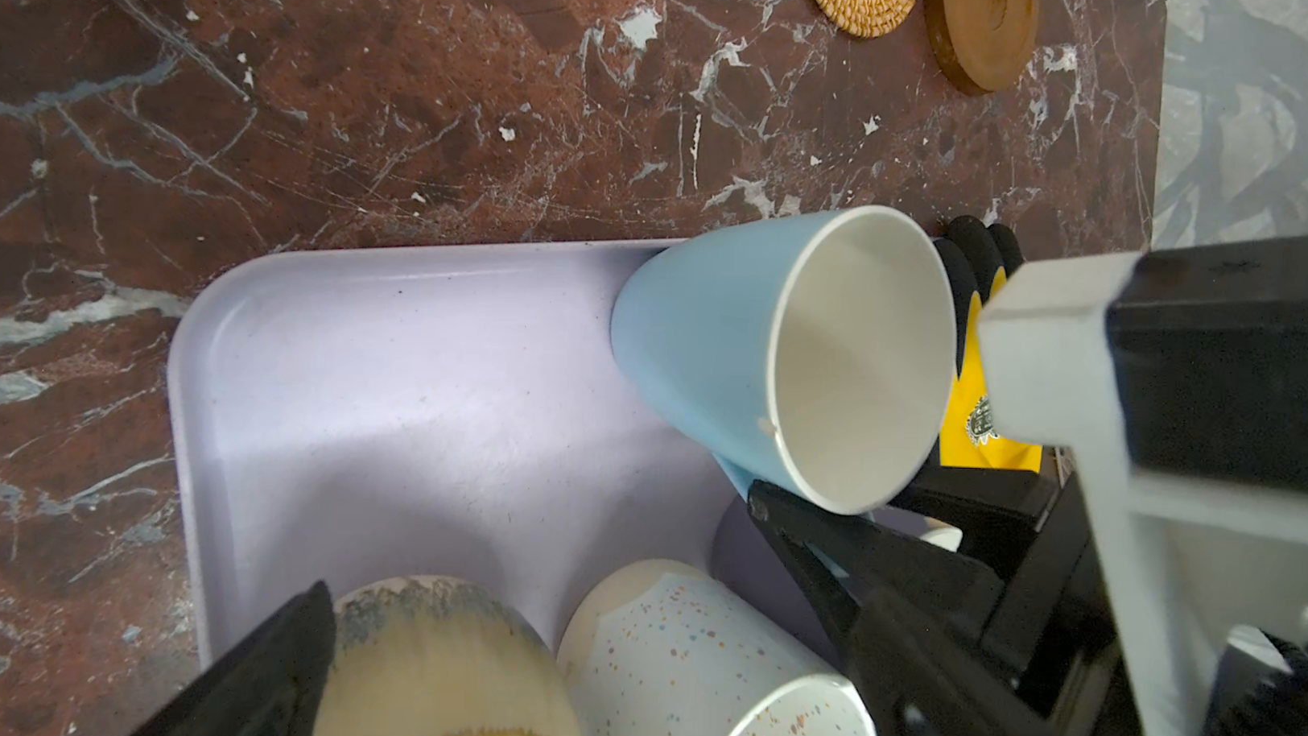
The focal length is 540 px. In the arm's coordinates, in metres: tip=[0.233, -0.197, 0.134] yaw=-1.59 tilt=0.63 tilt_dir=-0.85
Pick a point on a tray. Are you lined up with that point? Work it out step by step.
Tray: at (365, 419)
Where the gripper would land if it went straight down: (428, 444)
Offset right in the image ≈ -0.022 m
Offset up in the image ≈ 0.011 m
Image right, in the arm's axes = (cos(yaw), sin(yaw)) = (cos(-1.59), sin(-1.59)) = (-0.019, -1.000)
Image up, in the arm's axes = (-sin(yaw), cos(yaw)) = (1.000, -0.019)
Move = offset right · image right + offset up · image up = -0.022 · (-0.019, -1.000) + 0.011 · (1.000, -0.019) = (0.011, 0.022) m
Target = tip + move = (0.233, -0.197) + (0.011, 0.022) = (0.244, -0.175) m
Distance to move = √(0.011² + 0.022²) = 0.025 m
Lined up (within 0.02 m)? 0.025 ≥ 0.02, so no
